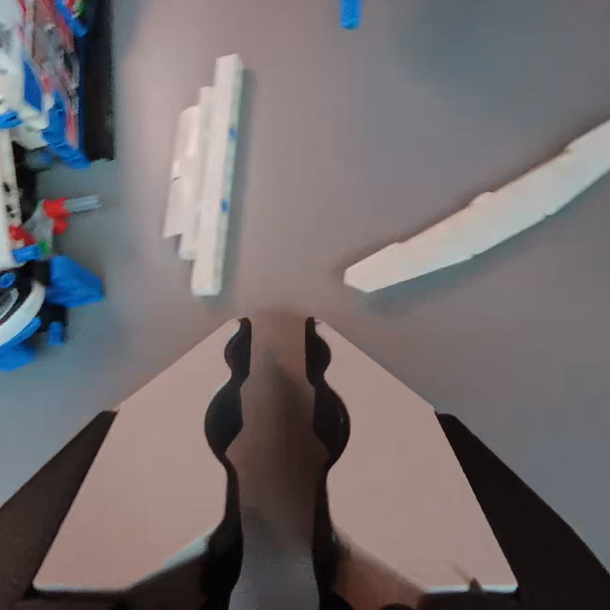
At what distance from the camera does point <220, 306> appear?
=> Point <220, 306> is at a depth of 0.170 metres.
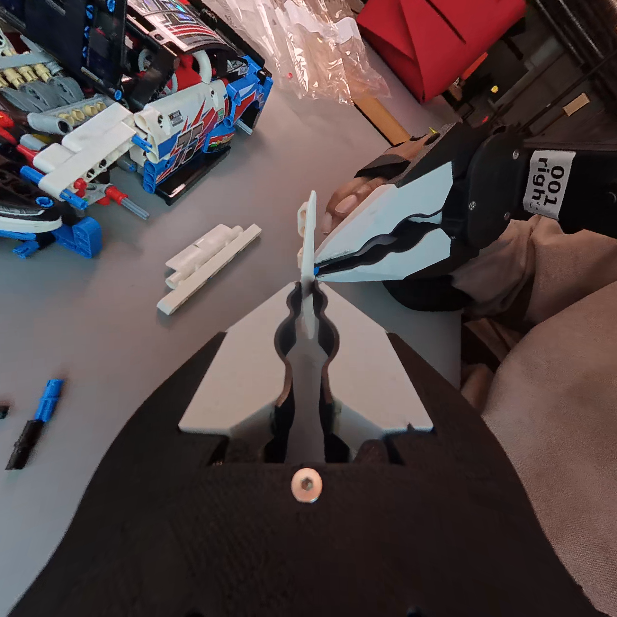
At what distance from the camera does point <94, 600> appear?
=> Point <94, 600> is at a depth of 0.038 metres.
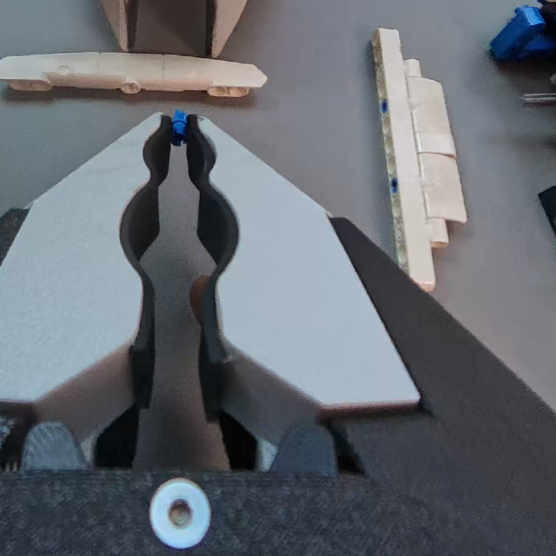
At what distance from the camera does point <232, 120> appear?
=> Point <232, 120> is at a depth of 0.176 metres.
